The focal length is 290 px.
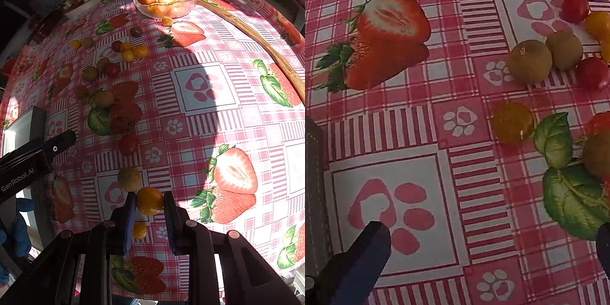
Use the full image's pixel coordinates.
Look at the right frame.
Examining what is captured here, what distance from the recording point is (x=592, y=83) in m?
0.154

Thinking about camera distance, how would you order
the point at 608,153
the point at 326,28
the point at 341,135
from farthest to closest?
1. the point at 326,28
2. the point at 341,135
3. the point at 608,153

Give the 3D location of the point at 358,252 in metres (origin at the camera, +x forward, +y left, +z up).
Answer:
(0.089, 0.034, -0.034)

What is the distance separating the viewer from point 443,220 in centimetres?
14.8

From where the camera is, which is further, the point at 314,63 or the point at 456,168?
the point at 314,63

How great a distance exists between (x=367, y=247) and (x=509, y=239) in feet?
0.261

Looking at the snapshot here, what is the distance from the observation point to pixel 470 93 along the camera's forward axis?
0.548ft

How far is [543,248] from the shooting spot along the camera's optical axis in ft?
0.468

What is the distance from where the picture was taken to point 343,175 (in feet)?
0.508

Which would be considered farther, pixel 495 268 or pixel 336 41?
pixel 336 41

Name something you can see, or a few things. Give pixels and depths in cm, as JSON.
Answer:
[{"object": "loose orange tomato", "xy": [513, 122], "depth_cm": 15.3}, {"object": "kiwi", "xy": [604, 152], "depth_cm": 13.7}]

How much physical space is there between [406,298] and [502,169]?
88 millimetres

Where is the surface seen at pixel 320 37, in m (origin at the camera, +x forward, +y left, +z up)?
(0.182, 0.103, 0.083)

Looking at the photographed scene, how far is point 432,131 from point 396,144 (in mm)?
22

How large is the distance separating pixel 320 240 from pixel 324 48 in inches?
5.10

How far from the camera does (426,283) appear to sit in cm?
13.9

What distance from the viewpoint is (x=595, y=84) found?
0.506 ft

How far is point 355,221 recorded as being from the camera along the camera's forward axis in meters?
0.147
